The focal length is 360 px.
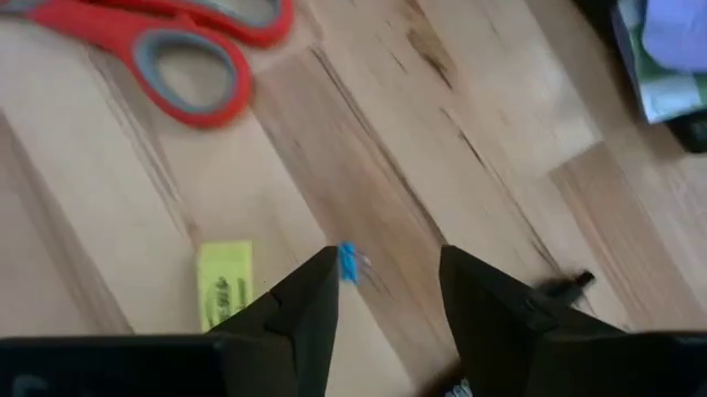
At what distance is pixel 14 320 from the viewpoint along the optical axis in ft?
0.47

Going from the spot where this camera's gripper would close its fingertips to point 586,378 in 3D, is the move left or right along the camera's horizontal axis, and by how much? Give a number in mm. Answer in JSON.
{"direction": "right", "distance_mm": 21}

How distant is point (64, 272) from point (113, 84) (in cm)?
8.0

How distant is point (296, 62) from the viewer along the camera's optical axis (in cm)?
15.3

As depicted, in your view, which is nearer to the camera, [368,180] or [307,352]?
[307,352]

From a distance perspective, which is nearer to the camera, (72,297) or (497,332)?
(497,332)

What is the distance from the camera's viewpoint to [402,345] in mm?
153

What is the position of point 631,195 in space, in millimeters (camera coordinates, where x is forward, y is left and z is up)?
(162, -124, 1)

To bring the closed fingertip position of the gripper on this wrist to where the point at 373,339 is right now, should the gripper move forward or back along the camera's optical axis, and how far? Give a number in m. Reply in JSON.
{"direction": "forward", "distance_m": 0.043}

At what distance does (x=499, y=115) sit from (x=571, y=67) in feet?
0.14

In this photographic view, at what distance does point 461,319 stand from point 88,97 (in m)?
0.17

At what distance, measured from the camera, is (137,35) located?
0.465 feet

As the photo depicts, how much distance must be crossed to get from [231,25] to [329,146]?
6.3 centimetres

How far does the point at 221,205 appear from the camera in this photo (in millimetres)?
150

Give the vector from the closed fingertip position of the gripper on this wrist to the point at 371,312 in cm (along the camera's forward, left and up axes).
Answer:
(4.3, 0.6, -3.0)

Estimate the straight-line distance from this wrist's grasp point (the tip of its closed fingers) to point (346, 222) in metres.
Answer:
0.05

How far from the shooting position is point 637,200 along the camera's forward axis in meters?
0.16

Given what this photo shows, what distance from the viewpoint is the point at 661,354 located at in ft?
0.12

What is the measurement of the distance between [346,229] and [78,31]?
13.5cm

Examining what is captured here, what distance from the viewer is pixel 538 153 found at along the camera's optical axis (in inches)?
6.28

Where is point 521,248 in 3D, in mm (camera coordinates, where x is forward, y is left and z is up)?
(158, -71, -22)

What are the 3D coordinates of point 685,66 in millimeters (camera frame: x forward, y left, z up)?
(145, -133, 54)

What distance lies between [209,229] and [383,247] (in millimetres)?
73

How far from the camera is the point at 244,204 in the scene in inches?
5.92

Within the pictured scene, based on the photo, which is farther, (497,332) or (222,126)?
(222,126)
